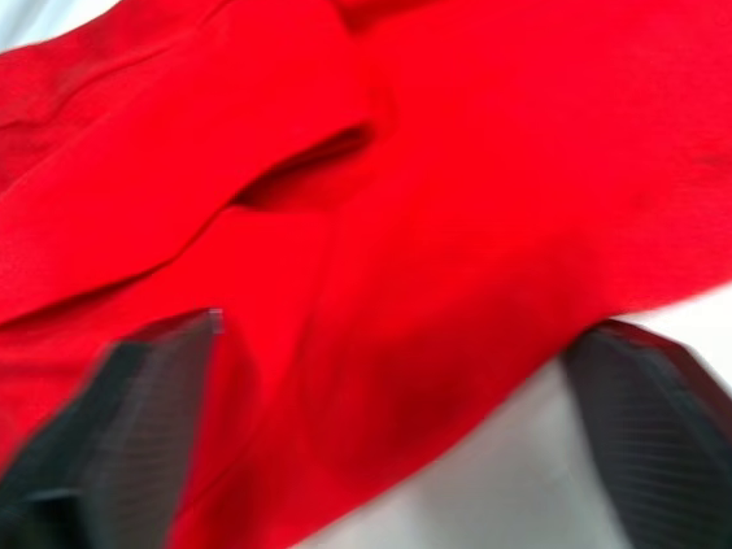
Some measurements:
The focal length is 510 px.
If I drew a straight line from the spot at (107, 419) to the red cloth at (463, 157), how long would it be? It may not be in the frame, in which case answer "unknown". approx. 0.081 metres
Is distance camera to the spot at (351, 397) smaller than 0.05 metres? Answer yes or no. no
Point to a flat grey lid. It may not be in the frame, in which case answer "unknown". unknown
